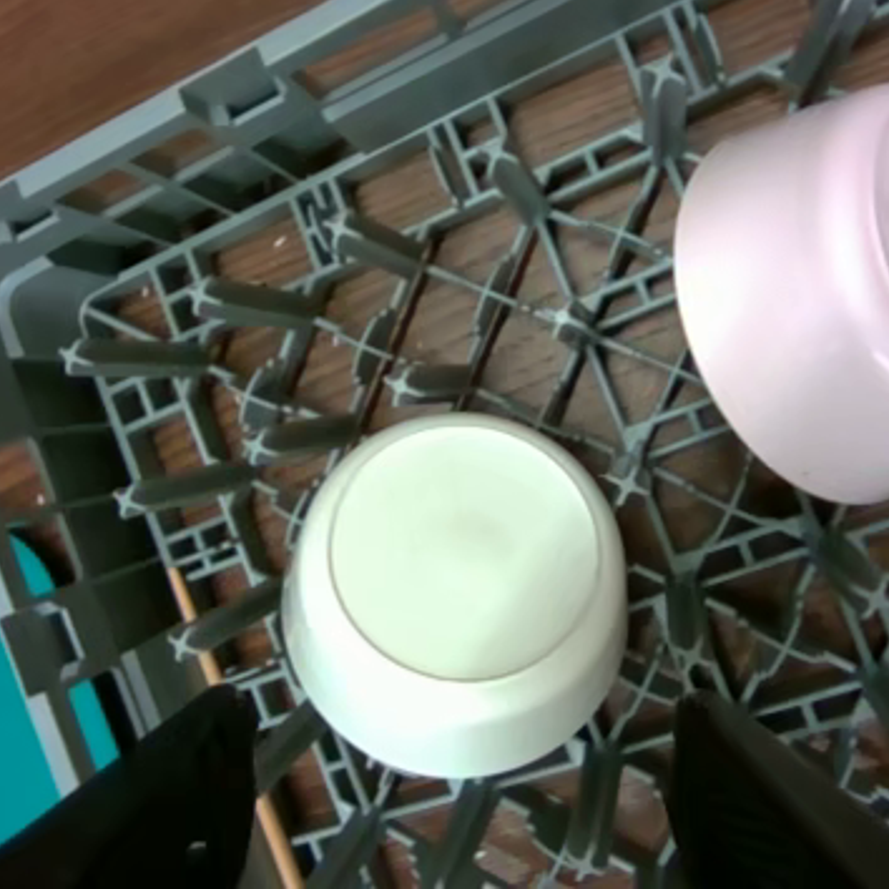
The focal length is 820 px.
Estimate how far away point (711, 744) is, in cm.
8.2
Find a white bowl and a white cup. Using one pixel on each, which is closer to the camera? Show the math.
White bowl: at (453, 598), depth ≈ 23.5 cm
White cup: at (877, 264), depth ≈ 18.5 cm
Comparison: 18.5 < 23.5
Closer: white cup
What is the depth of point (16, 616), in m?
0.285
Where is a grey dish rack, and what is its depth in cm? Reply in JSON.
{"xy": [297, 172], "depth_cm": 32.5}
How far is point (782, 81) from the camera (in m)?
0.285
